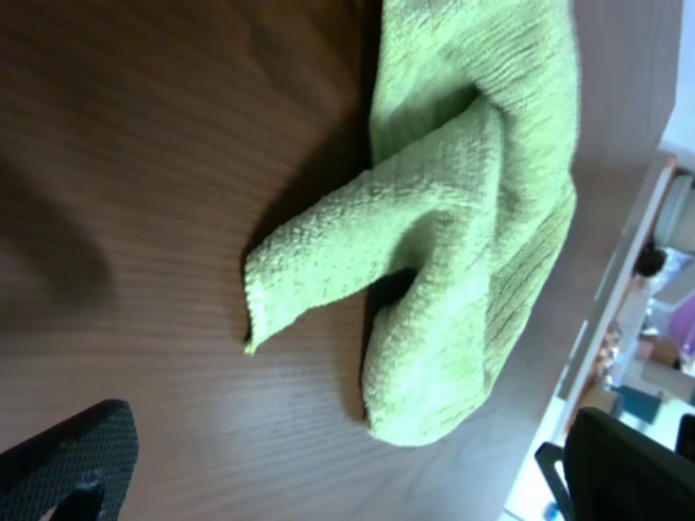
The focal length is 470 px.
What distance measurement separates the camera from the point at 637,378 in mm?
1531

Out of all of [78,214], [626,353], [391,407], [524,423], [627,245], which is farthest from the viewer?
[626,353]

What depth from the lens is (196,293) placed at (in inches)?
5.44

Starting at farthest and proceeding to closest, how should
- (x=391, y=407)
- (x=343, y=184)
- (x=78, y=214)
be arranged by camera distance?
1. (x=391, y=407)
2. (x=343, y=184)
3. (x=78, y=214)

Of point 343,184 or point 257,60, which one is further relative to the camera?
point 343,184

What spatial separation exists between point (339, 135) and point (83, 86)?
8.4cm

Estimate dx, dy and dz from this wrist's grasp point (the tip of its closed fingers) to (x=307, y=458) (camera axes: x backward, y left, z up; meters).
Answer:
(-0.130, 0.018, -0.061)

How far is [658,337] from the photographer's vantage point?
5.239 feet

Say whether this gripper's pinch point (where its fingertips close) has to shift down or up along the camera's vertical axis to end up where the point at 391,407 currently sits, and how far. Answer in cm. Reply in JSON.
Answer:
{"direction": "down", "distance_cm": 3.8}

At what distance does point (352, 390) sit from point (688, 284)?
48.94 inches

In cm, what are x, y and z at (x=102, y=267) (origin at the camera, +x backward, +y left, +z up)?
(-11.3, 5.9, -0.2)

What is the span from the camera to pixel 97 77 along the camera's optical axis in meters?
0.098

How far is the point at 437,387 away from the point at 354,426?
5.1 centimetres

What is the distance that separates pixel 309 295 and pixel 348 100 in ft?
0.225

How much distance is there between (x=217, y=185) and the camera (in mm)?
131

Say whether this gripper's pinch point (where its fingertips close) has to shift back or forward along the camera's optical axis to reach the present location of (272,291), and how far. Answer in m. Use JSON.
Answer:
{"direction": "forward", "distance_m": 0.057}

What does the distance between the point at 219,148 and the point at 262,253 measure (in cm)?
3.6

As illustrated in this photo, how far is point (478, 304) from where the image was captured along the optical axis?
0.760 ft

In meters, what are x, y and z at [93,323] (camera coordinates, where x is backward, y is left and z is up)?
(-0.116, 0.063, -0.016)

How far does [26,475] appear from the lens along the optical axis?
65 millimetres

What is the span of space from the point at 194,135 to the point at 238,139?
0.046 feet

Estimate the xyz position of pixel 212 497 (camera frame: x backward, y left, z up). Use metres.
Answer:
(-0.178, 0.052, -0.090)

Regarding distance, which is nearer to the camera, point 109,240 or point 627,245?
point 109,240

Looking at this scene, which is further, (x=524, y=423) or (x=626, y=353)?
(x=626, y=353)

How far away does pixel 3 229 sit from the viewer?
94 millimetres

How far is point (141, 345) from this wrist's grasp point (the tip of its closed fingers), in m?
0.067

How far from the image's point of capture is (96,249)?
4.35 inches
